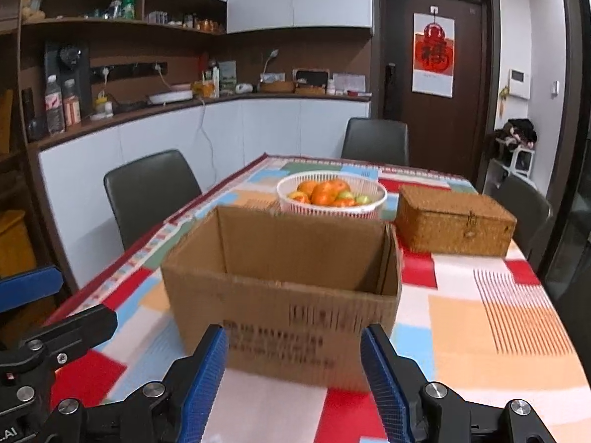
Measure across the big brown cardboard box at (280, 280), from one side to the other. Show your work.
Physical size ≈ 19.9 cm
Edges: (268, 375), (289, 213)
Size in the image = √((289 - 268)² + (375 - 213)²) = 163 px
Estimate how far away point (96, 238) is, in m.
1.030
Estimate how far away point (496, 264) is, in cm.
54.7
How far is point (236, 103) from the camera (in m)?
1.934
